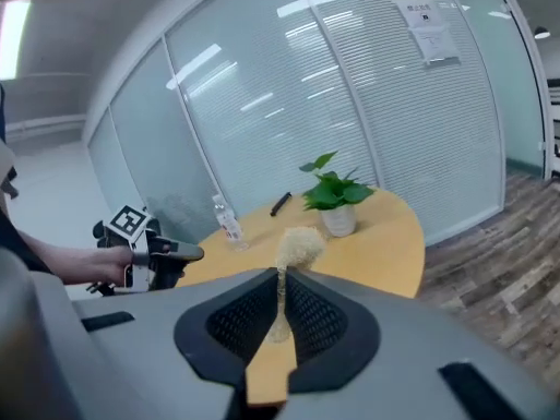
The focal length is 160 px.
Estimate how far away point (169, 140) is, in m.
1.224
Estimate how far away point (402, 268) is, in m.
0.262
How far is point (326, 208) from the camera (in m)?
0.424
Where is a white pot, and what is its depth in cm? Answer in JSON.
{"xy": [341, 220], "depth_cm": 42.1}
